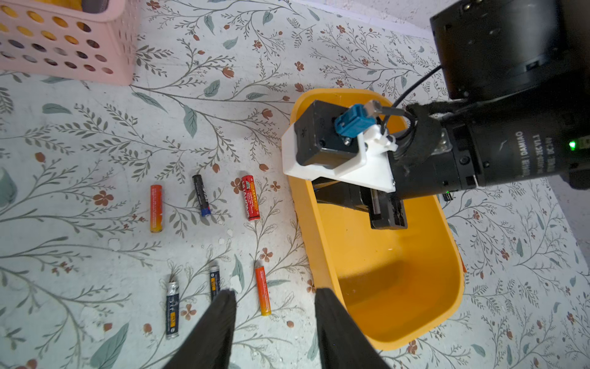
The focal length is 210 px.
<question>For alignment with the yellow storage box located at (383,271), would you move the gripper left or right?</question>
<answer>Right.</answer>
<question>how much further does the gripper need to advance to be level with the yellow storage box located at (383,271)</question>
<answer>About 12.5 centimeters.</answer>
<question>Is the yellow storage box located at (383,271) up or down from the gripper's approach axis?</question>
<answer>Down.</answer>
